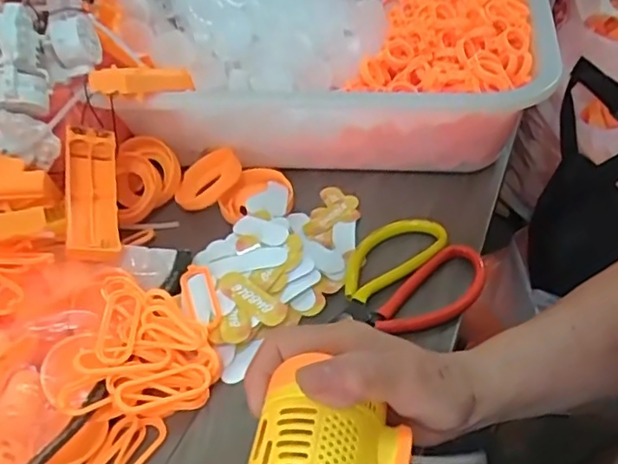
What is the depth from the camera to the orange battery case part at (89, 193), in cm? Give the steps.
Opposite edges: (91, 129), (93, 260)
Physical span parallel to the image plane ≈ 9.3 cm
Span in pixels = √((93 - 91)² + (260 - 129)²) = 131 px
Focal length ≈ 600 px
Depth = focal length × physical span / span in pixels = 600 × 9.3 / 131 = 42.6 cm
